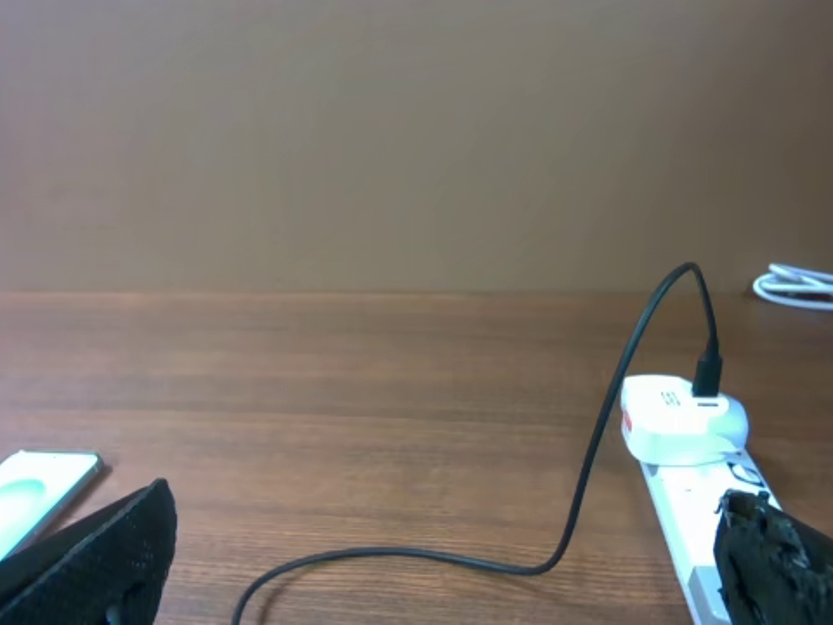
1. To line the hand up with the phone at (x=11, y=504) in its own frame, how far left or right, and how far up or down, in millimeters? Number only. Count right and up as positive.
[-270, -180]
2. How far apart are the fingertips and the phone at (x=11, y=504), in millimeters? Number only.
375
